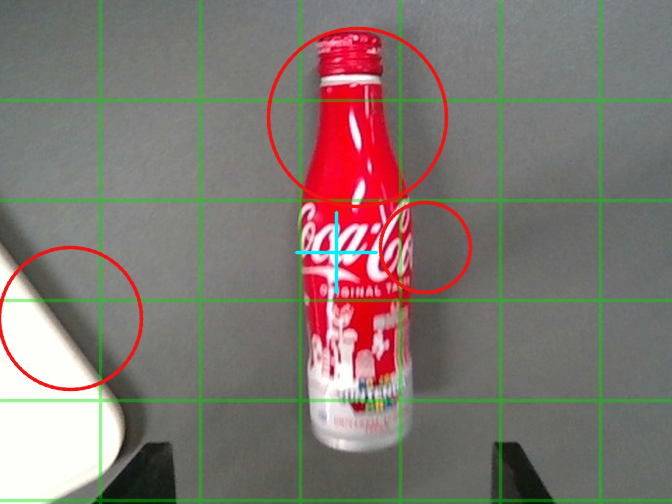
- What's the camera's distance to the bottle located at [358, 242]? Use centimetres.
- Close to 22.7 cm.
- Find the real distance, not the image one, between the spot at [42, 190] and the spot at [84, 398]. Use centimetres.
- Just about 11.5 cm.
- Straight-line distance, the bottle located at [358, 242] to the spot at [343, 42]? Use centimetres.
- roughly 8.2 cm
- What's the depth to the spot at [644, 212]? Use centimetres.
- Looks like 26.6 cm.
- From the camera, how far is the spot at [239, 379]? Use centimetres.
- Maybe 30.0 cm.
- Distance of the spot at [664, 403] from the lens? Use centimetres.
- Roughly 28.7 cm.
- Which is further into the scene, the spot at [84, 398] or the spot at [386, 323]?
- The spot at [84, 398], it's more distant.
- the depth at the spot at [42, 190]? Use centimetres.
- Roughly 28.4 cm.
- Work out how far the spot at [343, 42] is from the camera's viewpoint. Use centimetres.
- The camera is 22.3 cm from the spot at [343, 42].
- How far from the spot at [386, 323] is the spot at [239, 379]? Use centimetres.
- About 10.5 cm, straight-line.
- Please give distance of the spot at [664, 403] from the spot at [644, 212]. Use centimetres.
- They're about 10.9 cm apart.
